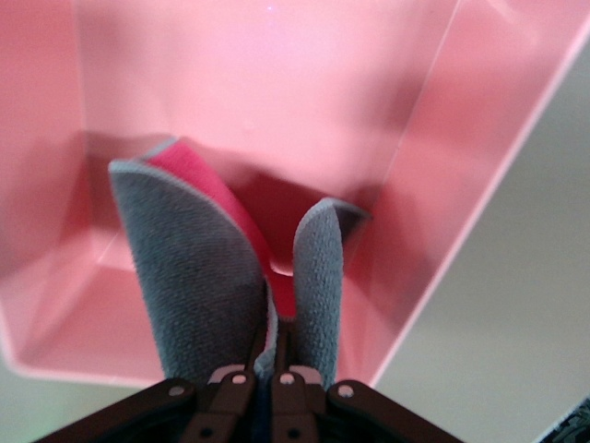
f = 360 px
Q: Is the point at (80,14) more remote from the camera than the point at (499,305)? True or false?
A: False
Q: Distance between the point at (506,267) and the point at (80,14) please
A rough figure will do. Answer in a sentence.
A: The vector from the point at (506,267) to the point at (80,14) has a length of 0.38 meters.
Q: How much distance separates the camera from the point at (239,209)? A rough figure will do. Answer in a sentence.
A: The estimated depth of the point at (239,209) from the camera is 0.27 meters.
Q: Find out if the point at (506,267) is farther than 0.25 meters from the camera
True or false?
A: True
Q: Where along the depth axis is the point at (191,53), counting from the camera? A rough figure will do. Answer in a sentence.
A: Relative to the camera, the point at (191,53) sits at a depth of 0.22 meters.
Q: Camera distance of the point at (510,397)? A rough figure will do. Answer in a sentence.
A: From the viewpoint of this photo, the point at (510,397) is 0.45 meters away.
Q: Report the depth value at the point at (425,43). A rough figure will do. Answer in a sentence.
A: The camera sees the point at (425,43) at a depth of 0.22 meters.
